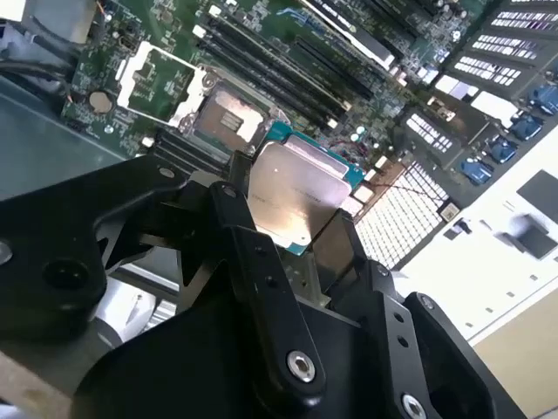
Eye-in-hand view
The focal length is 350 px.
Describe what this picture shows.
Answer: A black robotic gripper holds a silver and teal processor chip above a green circuit board with black memory slots, with blue-tabbed parts and a pale surface off to the right.
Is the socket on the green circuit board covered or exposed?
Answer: The socket is exposed, with no heatsink on top of it.
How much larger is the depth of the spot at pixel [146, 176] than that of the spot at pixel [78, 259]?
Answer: approx. 3 centimeters
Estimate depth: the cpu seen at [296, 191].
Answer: approx. 14 centimeters
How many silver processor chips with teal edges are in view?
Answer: There is one silver chip with teal edges.
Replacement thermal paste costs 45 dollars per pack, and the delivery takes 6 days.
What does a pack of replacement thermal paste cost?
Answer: A pack of replacement thermal paste costs 45 dollars.
